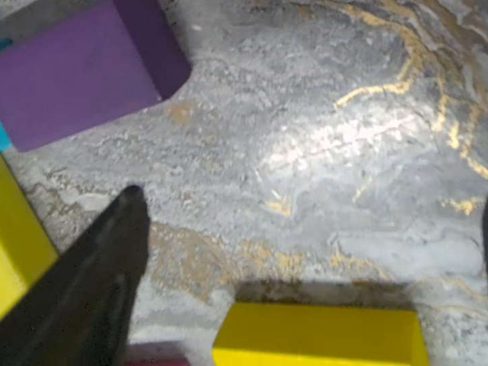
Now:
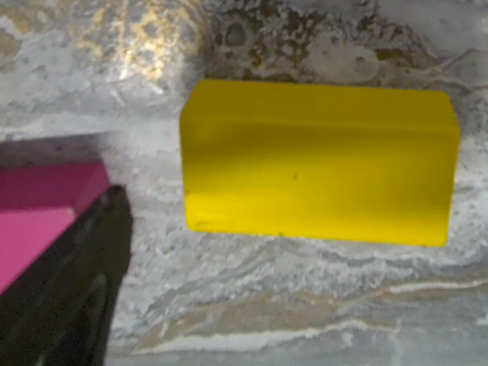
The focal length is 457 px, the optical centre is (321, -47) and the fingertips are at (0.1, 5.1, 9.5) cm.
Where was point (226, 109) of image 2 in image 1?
[242, 340]
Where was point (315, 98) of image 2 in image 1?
[308, 325]
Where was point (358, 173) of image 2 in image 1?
out of view
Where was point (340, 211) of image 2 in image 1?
out of view
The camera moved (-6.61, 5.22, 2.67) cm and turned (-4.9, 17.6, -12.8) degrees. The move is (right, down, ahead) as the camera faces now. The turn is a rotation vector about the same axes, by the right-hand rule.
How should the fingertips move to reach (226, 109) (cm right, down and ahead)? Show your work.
In image 1: (242, 340)
Lens distortion: small
Corrected for the turn = (242, 340) rotated by (4.9, -17.6, 12.8) degrees = (6, 279)
Disparity in x = 6 − 226 = -220 px
Pixels from centre = 6 − 321 = -315 px
Depth = (focal length × move right − pixels from centre × move ahead) ÷ disparity = (457 × (-6.61) − (-315) × 2.67) ÷ (-220) = (-3020.77 − (-841.05)) ÷ (-220) = -2179.72 ÷ (-220) = 9.9 cm
Right of the camera ≈ -2.1 cm
Down from the camera ≈ 3.2 cm
From the fingertips = (right, down, depth) − fingertips = (-2.1, 3.2, 9.9) − (0.1, 5.1, 9.5) = (-2.2, -1.9, 0.4) cm
Between the fingers? maybe
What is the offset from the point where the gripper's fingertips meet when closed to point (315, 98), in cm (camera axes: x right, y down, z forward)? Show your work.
In image 1: (308, 325)
Lens distortion: small
Corrected for the turn = (308, 325) rotated by (4.9, -17.6, 12.8) degrees = (86, 264)
Disparity in x = 86 − 315 = -229 px
Pixels from centre = 86 − 321 = -235 px
Depth = (focal length × move right − pixels from centre × move ahead) ÷ disparity = (457 × (-6.61) − (-235) × 2.67) ÷ (-229) = (-3020.77 − (-627.45)) ÷ (-229) = -2393.32 ÷ (-229) = 10.5 cm
Right of the camera ≈ -0.1 cm
Down from the camera ≈ 3.1 cm
From the fingertips = (right, down, depth) − fingertips = (-0.1, 3.1, 10.5) − (0.1, 5.1, 9.5) = (-0.2, -2.0, 1.0) cm
Between the fingers? no
